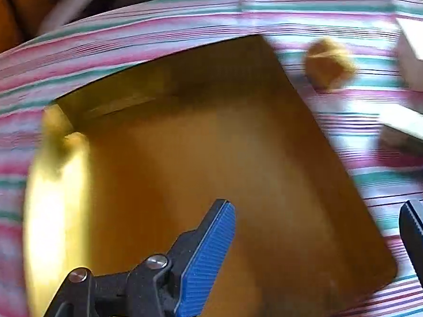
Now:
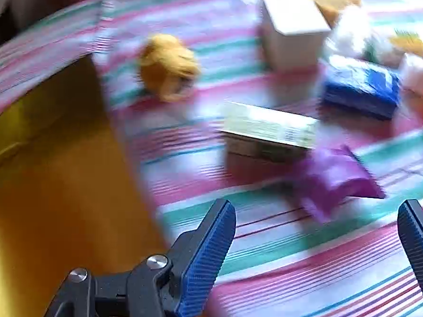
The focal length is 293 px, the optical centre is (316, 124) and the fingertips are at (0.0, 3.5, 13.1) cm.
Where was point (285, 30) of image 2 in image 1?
out of view
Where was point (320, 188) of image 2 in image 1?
out of view
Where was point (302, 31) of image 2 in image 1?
out of view
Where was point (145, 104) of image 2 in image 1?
[305, 90]
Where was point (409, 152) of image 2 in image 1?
out of view
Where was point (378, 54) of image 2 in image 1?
out of view
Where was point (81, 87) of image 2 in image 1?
[232, 61]
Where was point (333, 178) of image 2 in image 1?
out of view
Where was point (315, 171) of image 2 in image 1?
out of view
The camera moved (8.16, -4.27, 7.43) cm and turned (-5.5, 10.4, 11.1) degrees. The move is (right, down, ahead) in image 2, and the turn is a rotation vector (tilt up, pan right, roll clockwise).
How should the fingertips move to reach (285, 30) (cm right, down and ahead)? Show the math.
Match in image 1: out of view, so can't triangulate
Estimated depth ≈ 26.7 cm
Right of the camera ≈ -3.0 cm
Down from the camera ≈ -8.9 cm
From the fingertips = (right, down, depth) − fingertips = (-3.0, -8.9, 26.7) − (0.0, 3.5, 13.1) = (-3.0, -12.4, 13.6) cm
Between the fingers? no
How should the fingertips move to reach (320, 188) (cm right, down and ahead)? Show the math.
Match in image 1: out of view, so can't triangulate
Estimated depth ≈ 19.6 cm
Right of the camera = (x − centre x) × depth ÷ focal length = (320 − 316) × 19.6 ÷ 293 = 0.3 cm
Down from the camera = (y − centre y) × depth ÷ focal length = (188 − 124) × 19.6 ÷ 293 = 4.3 cm
From the fingertips = (right, down, depth) − fingertips = (0.3, 4.3, 19.6) − (0.0, 3.5, 13.1) = (0.3, 0.8, 6.5) cm
Between the fingers? no
